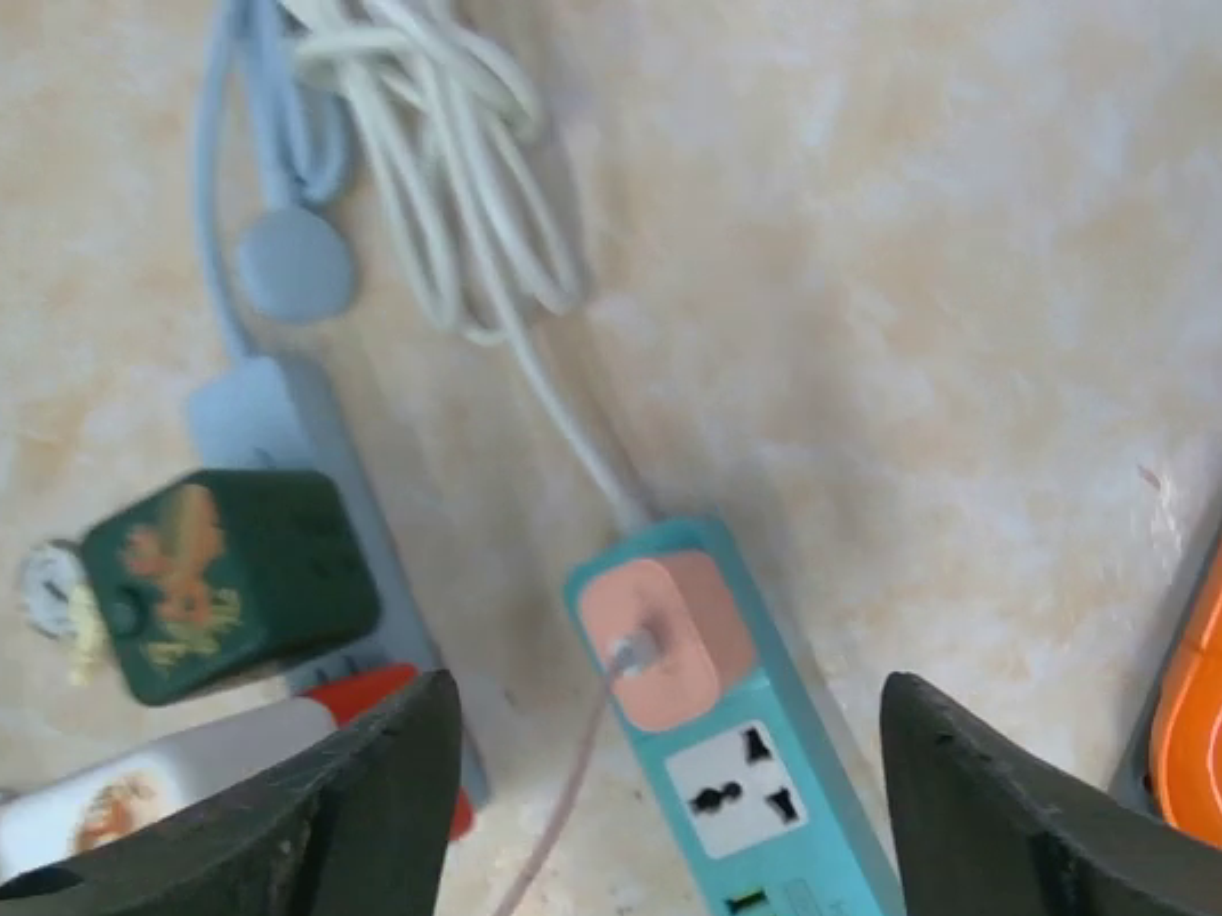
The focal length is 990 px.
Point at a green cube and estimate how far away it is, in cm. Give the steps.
Pixel: (229, 576)
Edge pixels: (192, 473), (261, 671)
Apparent span = √((261 - 192)² + (671 - 473)²) = 210 px
Physical span ≈ 5.8 cm
Distance from the camera = focal length × physical span / apparent span = 990 × 5.8 / 210 = 27.3 cm
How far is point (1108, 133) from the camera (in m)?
0.28
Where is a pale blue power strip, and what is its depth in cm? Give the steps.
Pixel: (793, 878)
Edge pixels: (667, 821), (830, 744)
Apparent span = √((830 - 667)² + (821 - 744)²) = 180 px
Physical span ≈ 5.5 cm
Distance from the camera = focal length × physical span / apparent span = 990 × 5.5 / 180 = 30.2 cm
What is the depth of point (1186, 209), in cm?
27.6
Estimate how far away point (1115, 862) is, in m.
0.08
